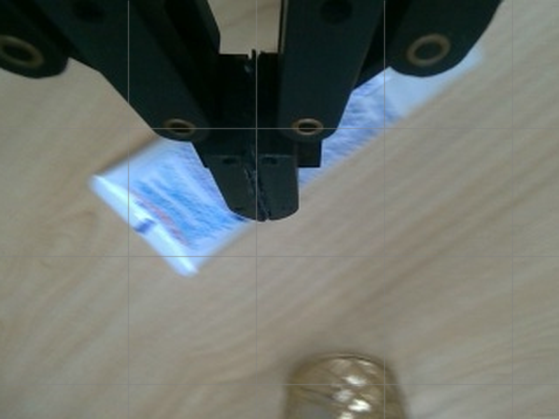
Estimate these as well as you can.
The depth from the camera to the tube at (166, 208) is 18.4cm.
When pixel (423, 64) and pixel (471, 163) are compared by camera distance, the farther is pixel (471, 163).
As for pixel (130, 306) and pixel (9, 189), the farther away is pixel (130, 306).
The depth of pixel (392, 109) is 15.5cm.
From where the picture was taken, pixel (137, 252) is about 19.7cm away.
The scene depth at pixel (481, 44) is 14.1cm.
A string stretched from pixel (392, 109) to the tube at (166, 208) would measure 11.2cm.
